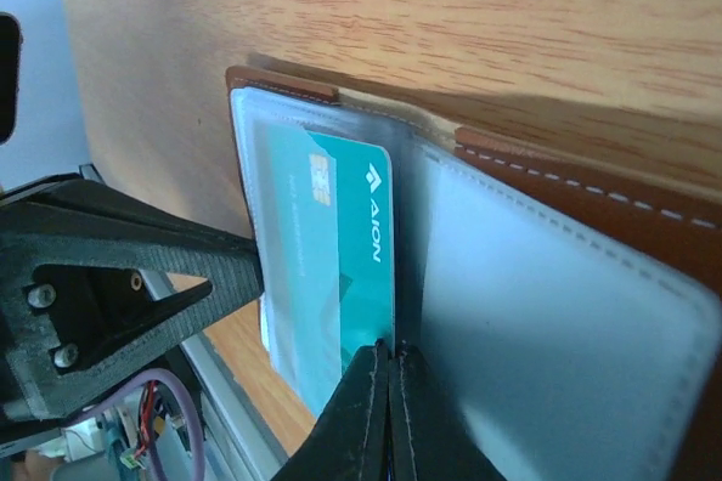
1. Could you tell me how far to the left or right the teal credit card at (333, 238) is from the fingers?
Should be 13 millimeters to the left.
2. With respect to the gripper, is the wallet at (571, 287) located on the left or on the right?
For the wallet at (571, 287), it's right.
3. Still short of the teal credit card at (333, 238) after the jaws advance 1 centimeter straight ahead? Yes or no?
Yes.
